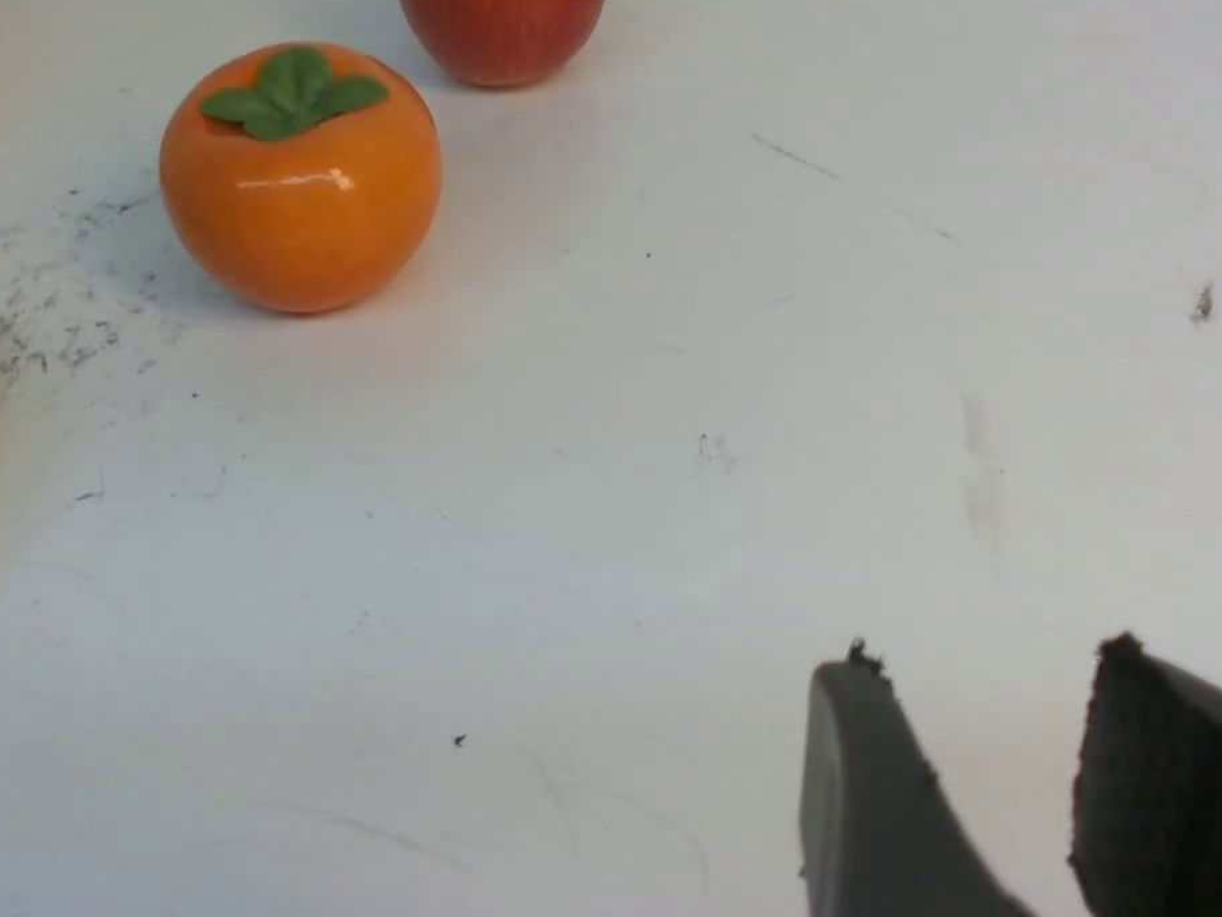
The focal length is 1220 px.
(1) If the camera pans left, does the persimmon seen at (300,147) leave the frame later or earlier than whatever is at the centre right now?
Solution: later
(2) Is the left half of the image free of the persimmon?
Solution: no
